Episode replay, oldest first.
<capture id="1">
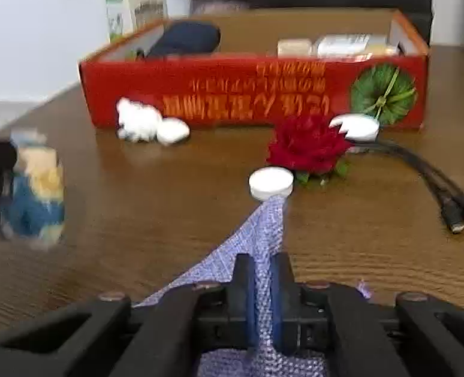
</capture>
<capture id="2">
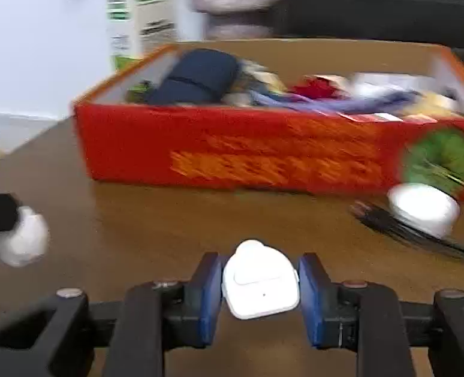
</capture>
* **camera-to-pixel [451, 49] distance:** 18.6 in
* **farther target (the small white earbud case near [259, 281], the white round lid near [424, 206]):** The white round lid
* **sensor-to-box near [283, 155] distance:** 12.3 in
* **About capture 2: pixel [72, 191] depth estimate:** 14.4 in
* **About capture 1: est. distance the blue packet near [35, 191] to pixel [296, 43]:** 16.7 in
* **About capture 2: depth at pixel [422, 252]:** 10.3 in
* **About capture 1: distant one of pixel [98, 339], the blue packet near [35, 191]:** The blue packet near [35, 191]
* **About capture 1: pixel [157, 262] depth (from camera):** 10.2 in
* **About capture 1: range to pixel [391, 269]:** 9.1 in
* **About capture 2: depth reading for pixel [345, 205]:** 12.4 in
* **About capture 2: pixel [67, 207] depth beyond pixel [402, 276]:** 3.9 in
